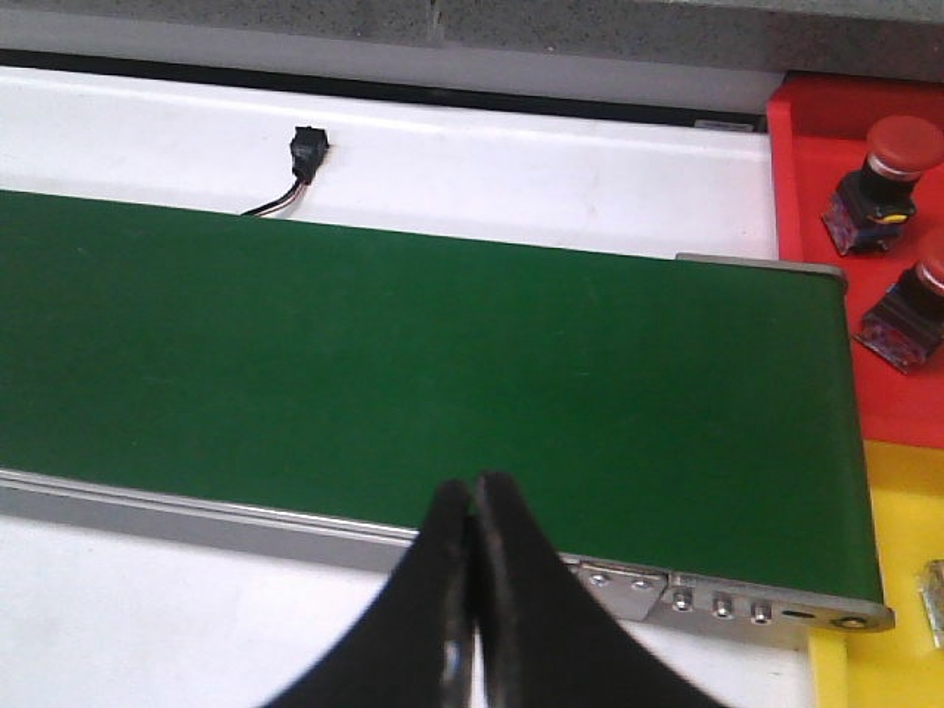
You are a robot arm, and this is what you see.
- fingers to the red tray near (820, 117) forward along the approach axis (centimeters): 38.7
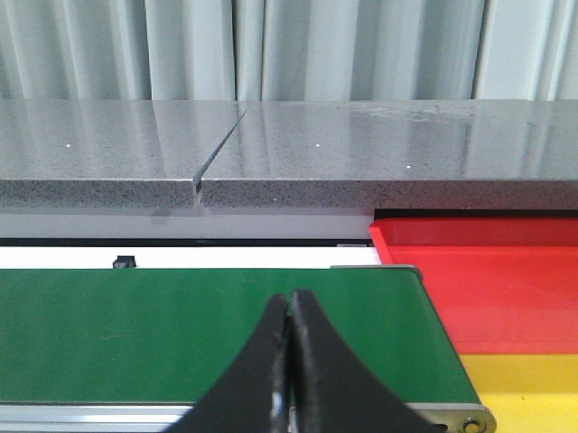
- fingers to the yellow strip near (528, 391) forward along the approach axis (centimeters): 17.5
